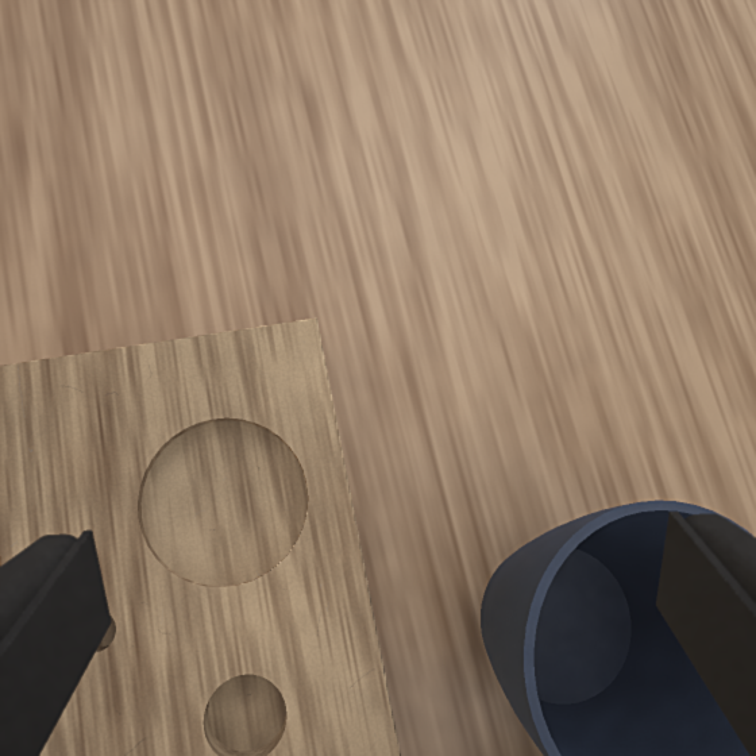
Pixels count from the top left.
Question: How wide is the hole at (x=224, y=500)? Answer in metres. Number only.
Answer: 0.051

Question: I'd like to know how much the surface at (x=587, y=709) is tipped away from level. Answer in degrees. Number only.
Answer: 77

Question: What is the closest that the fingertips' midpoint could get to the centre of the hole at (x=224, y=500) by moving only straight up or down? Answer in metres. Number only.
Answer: 0.036

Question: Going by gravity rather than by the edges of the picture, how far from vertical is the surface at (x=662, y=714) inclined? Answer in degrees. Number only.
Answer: 11

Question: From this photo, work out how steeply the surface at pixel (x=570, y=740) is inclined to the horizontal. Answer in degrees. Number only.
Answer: 80

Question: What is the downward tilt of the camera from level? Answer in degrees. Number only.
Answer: 75

